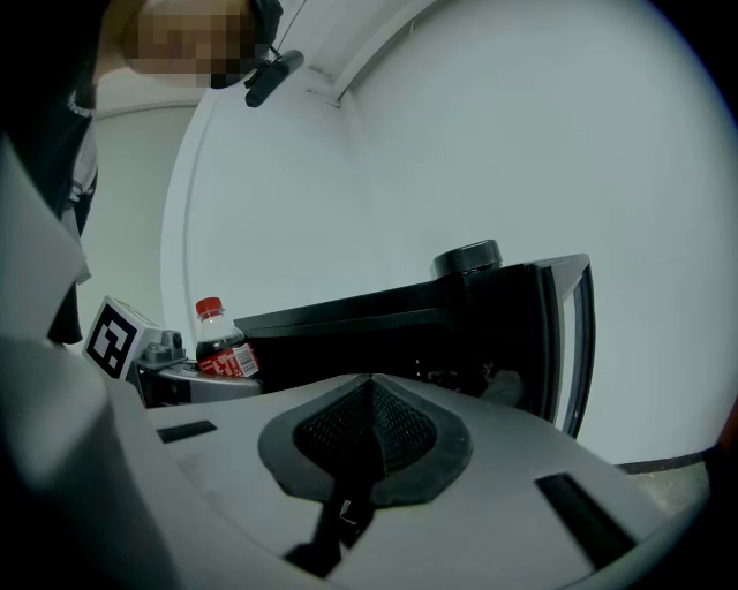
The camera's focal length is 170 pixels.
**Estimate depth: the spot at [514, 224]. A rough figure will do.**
about 52 centimetres

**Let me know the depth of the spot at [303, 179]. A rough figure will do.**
about 81 centimetres

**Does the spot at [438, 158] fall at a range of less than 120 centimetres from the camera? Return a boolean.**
true

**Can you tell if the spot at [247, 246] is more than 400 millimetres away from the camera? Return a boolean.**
true

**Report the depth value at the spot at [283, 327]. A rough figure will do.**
about 21 centimetres

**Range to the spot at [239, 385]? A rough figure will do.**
about 13 centimetres

